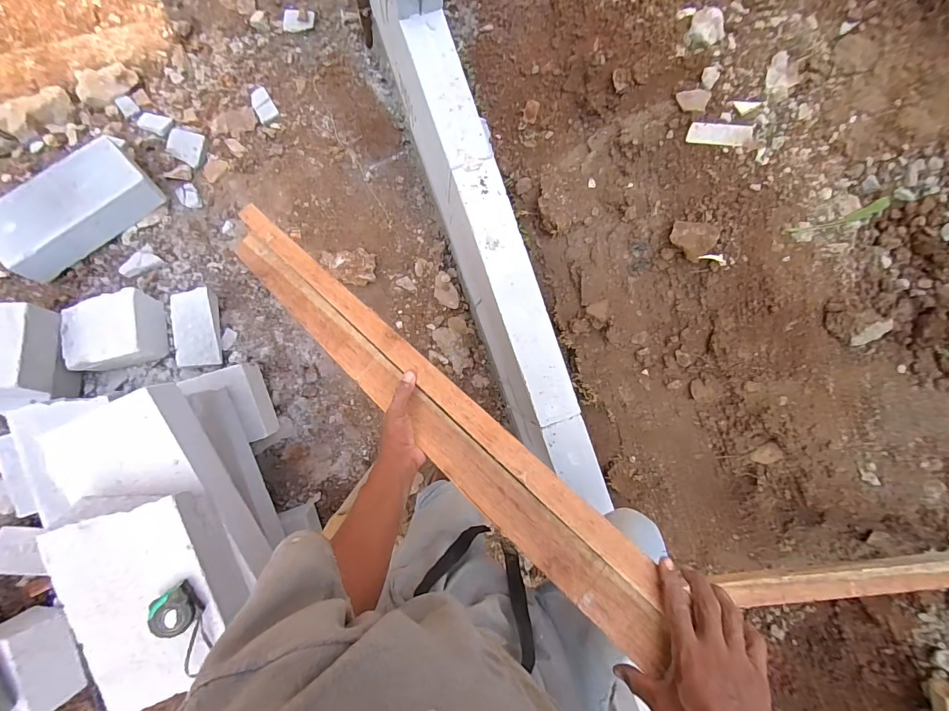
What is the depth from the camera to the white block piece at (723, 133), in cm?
93.4
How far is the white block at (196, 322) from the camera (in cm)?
110.5
